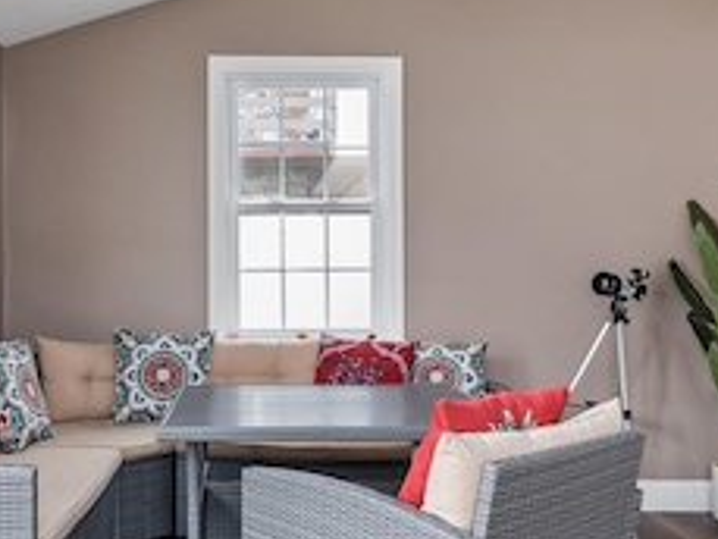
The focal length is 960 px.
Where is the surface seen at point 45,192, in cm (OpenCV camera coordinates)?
(-155, -38, 456)

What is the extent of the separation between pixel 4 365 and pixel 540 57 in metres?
2.89

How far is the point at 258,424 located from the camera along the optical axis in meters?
2.61

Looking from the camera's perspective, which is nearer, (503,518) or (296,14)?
(503,518)

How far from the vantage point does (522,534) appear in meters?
1.96

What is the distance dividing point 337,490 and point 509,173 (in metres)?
2.93

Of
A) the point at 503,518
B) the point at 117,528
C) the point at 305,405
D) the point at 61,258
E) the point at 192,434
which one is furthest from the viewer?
the point at 61,258

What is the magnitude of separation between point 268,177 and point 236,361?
0.95m

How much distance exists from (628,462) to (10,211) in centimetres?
335

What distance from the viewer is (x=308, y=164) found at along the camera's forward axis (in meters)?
4.71

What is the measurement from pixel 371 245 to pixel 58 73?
1751 mm

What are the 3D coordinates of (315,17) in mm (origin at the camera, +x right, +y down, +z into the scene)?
(-229, -1229, 4663)

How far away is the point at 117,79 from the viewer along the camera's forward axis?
4.58 meters

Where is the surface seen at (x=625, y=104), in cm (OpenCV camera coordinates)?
(127, -80, 480)

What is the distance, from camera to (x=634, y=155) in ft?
15.8

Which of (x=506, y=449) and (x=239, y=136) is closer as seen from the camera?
(x=506, y=449)

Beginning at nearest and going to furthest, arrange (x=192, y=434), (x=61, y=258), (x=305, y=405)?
1. (x=192, y=434)
2. (x=305, y=405)
3. (x=61, y=258)

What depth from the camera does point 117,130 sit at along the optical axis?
4.58 m

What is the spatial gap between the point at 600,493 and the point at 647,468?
111 inches

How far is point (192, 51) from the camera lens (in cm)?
461

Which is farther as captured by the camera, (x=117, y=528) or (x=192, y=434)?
(x=117, y=528)

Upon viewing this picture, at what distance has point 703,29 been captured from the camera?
4.81m

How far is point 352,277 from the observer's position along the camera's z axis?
4.74 metres
